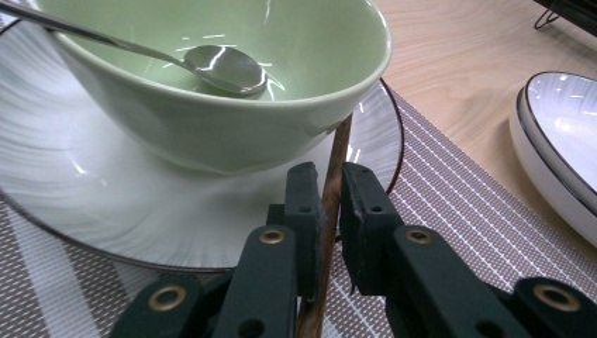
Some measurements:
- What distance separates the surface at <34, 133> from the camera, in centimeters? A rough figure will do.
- around 12 centimeters
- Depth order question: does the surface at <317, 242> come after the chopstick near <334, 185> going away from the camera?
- no
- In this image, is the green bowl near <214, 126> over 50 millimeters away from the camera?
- yes
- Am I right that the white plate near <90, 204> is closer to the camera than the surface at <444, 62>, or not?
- yes
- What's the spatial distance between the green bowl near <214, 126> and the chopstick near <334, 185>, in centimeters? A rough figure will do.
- around 4 centimeters
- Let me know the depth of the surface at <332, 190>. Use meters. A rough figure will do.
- around 0.10 meters
